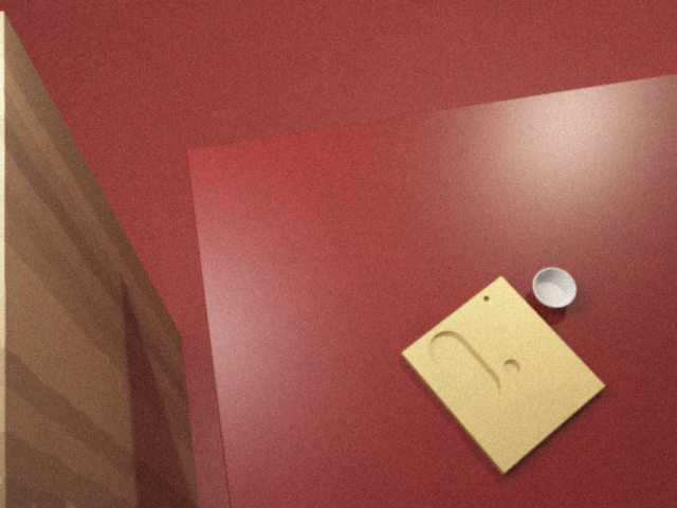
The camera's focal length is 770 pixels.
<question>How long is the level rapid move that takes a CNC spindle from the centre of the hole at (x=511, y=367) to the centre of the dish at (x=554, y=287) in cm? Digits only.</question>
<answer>12.4</answer>
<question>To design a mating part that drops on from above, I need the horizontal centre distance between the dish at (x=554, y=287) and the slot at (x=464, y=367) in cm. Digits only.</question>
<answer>16.4</answer>
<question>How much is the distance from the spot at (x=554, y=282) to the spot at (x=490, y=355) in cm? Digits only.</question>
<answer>14.2</answer>
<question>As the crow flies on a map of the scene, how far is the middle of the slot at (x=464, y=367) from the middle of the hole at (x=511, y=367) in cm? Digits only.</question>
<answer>6.0</answer>
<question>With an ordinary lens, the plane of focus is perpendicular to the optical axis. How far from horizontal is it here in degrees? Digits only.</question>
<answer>25</answer>
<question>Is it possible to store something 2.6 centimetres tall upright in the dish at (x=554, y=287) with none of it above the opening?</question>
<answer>no</answer>
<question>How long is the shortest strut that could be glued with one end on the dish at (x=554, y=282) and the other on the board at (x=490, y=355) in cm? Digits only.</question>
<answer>1.4</answer>
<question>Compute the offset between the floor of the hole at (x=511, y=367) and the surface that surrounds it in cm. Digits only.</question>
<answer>0.5</answer>
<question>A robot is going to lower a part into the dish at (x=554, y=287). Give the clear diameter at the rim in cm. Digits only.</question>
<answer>5.3</answer>
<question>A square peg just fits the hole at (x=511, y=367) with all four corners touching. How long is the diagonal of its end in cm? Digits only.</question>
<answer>2.2</answer>
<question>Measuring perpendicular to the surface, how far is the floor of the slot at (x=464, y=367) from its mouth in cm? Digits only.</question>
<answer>0.6</answer>
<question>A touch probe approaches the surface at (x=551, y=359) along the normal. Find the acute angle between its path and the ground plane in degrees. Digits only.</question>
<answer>90</answer>
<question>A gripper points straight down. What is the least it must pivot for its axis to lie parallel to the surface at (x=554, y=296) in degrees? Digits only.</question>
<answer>90</answer>
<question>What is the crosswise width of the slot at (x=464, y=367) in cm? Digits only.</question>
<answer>5.2</answer>
